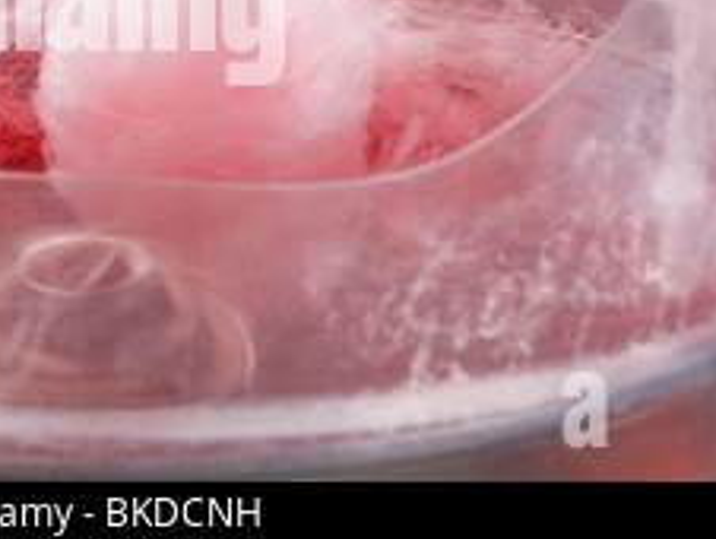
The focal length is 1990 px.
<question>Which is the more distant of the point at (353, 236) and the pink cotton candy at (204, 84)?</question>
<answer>The pink cotton candy at (204, 84), it's more distant.</answer>
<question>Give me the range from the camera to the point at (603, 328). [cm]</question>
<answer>It's 77.7cm away.</answer>
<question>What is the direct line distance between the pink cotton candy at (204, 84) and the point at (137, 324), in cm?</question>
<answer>I get 26.2cm.</answer>
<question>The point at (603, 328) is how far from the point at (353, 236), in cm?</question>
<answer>That's roughly 10.4cm.</answer>
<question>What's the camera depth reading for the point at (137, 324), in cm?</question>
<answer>It's about 76.7cm away.</answer>
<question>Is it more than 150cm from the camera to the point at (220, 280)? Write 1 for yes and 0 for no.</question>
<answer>0</answer>
